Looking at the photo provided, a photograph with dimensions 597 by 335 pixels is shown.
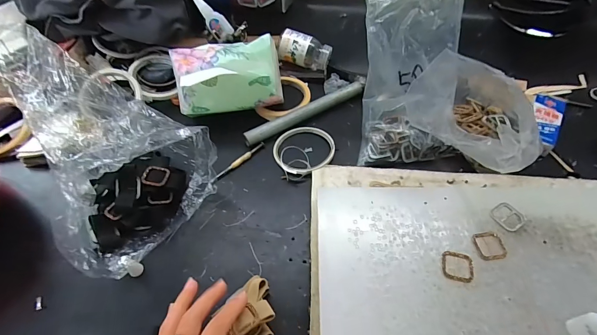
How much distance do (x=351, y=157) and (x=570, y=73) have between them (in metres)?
0.396

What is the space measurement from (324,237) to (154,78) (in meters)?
0.412

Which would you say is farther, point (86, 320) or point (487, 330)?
point (86, 320)

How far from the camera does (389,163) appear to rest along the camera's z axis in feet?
1.443

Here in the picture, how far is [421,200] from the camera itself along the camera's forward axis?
0.351m

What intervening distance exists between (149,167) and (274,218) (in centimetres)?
16.5

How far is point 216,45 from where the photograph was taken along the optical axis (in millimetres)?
450

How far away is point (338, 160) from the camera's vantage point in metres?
0.452

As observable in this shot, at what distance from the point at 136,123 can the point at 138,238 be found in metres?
0.129

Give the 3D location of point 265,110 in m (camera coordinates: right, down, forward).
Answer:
(-0.052, -0.089, 0.506)

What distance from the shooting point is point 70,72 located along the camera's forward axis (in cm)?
35.5

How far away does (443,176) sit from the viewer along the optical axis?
39.6cm

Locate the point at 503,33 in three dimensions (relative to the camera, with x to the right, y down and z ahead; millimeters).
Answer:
(331, -216, 529)

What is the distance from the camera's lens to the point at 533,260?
309mm

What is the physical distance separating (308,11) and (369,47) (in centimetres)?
22.0

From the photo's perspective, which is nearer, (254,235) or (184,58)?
(254,235)

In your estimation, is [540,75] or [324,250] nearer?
[324,250]

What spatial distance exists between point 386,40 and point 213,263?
33.2 cm

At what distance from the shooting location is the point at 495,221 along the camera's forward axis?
1.094 feet

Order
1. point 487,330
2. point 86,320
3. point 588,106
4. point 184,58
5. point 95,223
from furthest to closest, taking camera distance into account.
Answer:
point 588,106, point 184,58, point 95,223, point 86,320, point 487,330

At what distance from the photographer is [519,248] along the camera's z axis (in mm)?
316

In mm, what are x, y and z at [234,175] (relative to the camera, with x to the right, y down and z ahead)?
(-87, 11, 433)

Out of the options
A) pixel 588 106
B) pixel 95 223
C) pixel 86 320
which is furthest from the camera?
pixel 588 106
